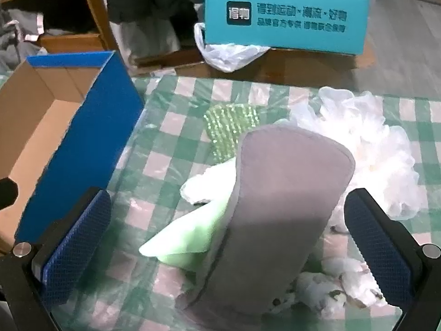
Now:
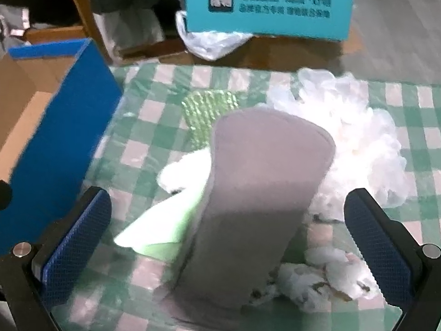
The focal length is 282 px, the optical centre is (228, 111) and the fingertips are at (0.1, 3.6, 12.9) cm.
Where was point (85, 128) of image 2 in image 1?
[107, 139]
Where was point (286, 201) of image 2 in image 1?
[307, 214]
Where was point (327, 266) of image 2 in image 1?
[343, 275]
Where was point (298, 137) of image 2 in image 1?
[321, 154]
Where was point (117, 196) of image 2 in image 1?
[140, 206]
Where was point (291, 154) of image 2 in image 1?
[314, 170]
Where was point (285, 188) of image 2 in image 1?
[307, 201]
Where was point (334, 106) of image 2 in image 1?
[354, 124]
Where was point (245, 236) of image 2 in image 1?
[270, 247]
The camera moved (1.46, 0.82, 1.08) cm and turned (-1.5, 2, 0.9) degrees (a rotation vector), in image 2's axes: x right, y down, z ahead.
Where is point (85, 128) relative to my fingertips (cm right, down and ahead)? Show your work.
In image 1: (107, 139)
Lens distortion: too large to triangulate
Estimated depth ~ 31.8 cm
Right of the camera ~ -17.9 cm
Down from the camera ~ 2.1 cm
Offset = (right, down, depth) - fingertips = (-17.9, 2.1, 31.8) - (0.1, 3.6, 12.9) = (-18.0, -1.5, 18.9) cm
Would closing now pinch that exact spot? no
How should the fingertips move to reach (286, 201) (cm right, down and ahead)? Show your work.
In image 1: (307, 214)
Lens distortion: too large to triangulate
Estimated depth ~ 20.2 cm
Right of the camera ~ 4.4 cm
Down from the camera ~ 6.8 cm
Offset = (right, down, depth) - fingertips = (4.4, 6.8, 20.2) - (0.1, 3.6, 12.9) = (4.3, 3.2, 7.3) cm
Would closing now pinch that exact spot? no
